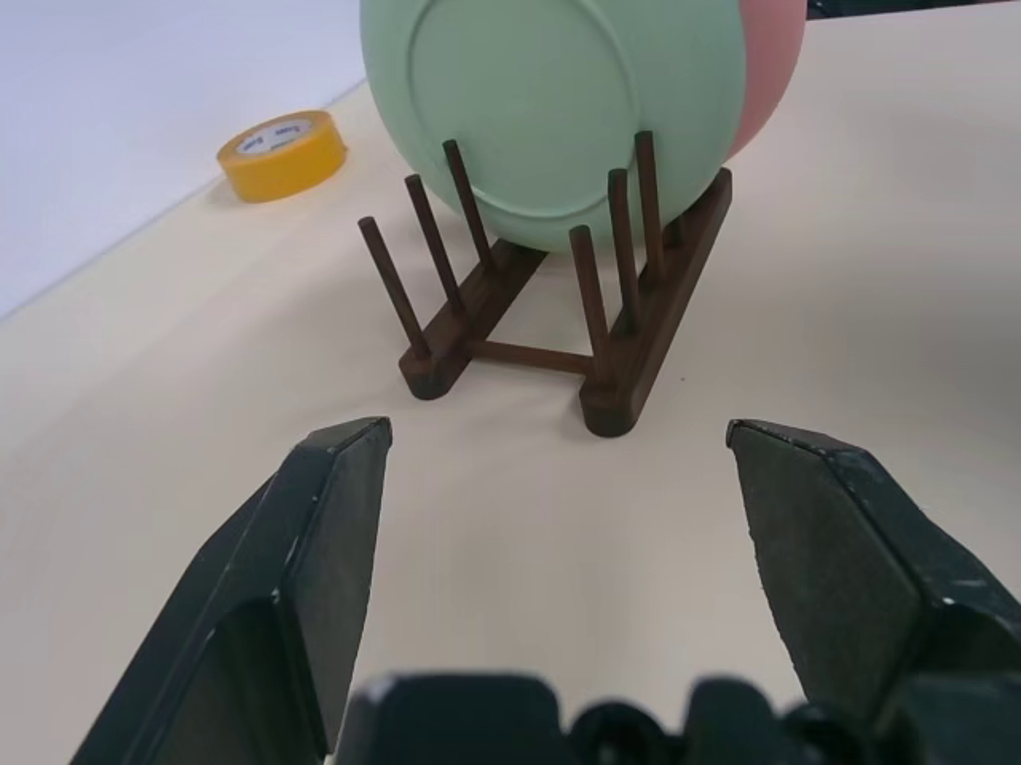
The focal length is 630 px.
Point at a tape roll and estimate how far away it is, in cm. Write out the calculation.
Location: (281, 153)
Opposite edges: (229, 180), (339, 132)
Apparent size = sqrt((339 - 229)^2 + (180 - 132)^2) = 120 px
Physical size ≈ 10.3 cm
Distance from the camera = focal length * physical size / apparent size = 630 * 10.3 / 120 = 54.1 cm
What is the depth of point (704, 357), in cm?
28.2
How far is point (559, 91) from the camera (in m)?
0.27
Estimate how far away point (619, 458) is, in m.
0.25
